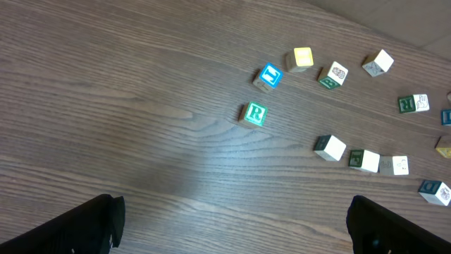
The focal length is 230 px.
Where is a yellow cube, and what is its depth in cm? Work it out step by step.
Location: (299, 56)
Edges: (286, 61), (312, 58)
Span in the image = sqrt((312 - 286)^2 + (61 - 58)^2) = 26 px
Real span ≈ 4.0 cm
Distance = focal length * real span / span in the image = 230 * 4.0 / 26 = 35.4 cm
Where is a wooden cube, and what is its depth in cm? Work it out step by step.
Location: (379, 61)
Edges: (370, 56), (386, 71)
Span in the image = sqrt((386 - 370)^2 + (71 - 56)^2) = 22 px
Real span ≈ 3.8 cm
Distance = focal length * real span / span in the image = 230 * 3.8 / 22 = 39.7 cm
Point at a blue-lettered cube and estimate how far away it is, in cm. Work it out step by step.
Location: (270, 76)
Edges: (260, 89), (276, 68)
Span in the image = sqrt((276 - 260)^2 + (89 - 68)^2) = 26 px
Real span ≈ 3.9 cm
Distance = focal length * real span / span in the image = 230 * 3.9 / 26 = 34.5 cm
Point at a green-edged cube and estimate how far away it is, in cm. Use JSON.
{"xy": [252, 116], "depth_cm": 33.2}
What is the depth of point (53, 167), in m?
0.30
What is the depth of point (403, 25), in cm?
41.4
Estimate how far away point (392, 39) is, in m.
0.45
